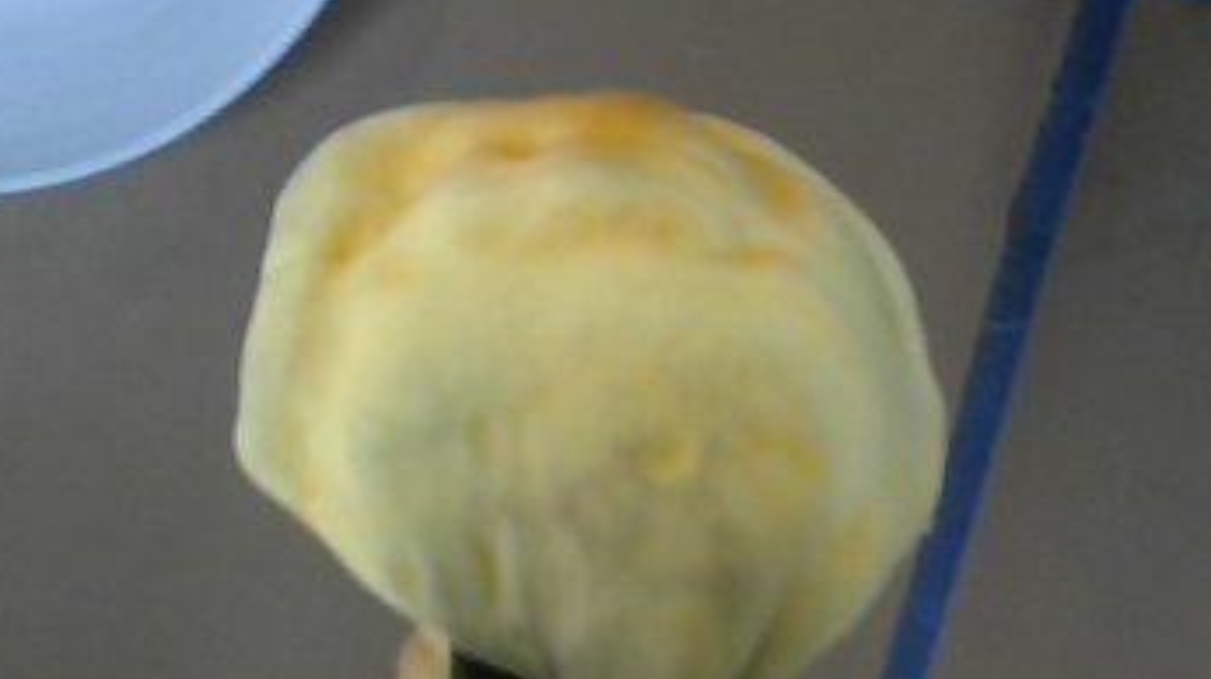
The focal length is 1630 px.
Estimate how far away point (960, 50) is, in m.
0.349
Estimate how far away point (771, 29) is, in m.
0.351
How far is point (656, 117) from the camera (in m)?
0.150
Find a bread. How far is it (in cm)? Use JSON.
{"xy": [586, 383], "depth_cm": 13.0}
